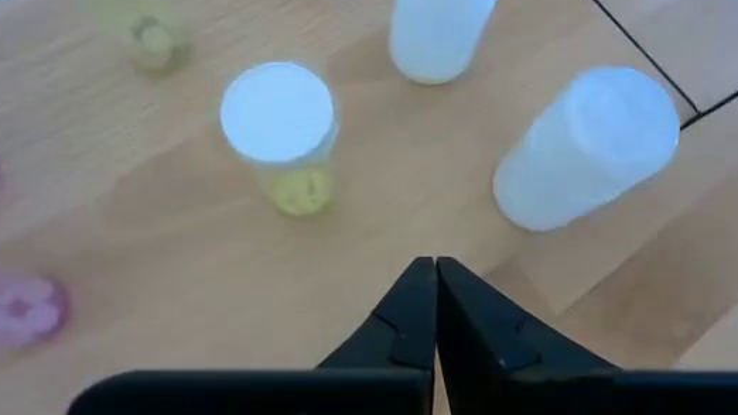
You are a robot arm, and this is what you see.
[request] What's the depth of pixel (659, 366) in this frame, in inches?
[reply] about 7.8 in
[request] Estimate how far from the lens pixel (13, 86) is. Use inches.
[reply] about 6.8 in
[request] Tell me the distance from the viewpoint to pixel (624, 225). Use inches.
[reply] about 8.5 in
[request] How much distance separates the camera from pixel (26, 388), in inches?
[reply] about 5.8 in
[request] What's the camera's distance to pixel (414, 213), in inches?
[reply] about 6.6 in
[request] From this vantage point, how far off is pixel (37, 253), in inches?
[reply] about 6.2 in
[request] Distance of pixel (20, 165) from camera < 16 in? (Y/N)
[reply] Y
